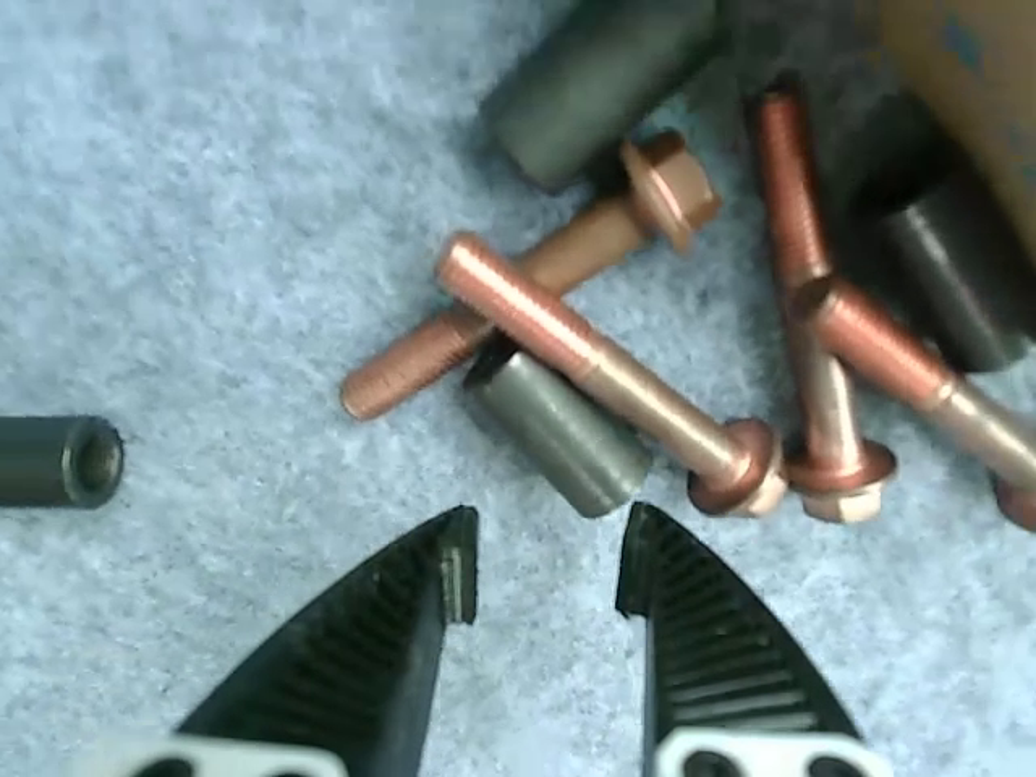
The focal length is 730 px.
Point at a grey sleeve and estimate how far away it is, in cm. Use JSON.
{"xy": [560, 431], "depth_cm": 12.3}
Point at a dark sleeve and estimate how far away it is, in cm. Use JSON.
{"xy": [599, 67], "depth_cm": 10.2}
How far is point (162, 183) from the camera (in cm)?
12.2
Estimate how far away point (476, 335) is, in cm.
12.5
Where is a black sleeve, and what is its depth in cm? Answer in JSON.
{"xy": [955, 274], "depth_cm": 11.3}
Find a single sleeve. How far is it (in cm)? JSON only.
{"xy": [57, 463], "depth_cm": 12.9}
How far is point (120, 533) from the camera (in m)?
0.153
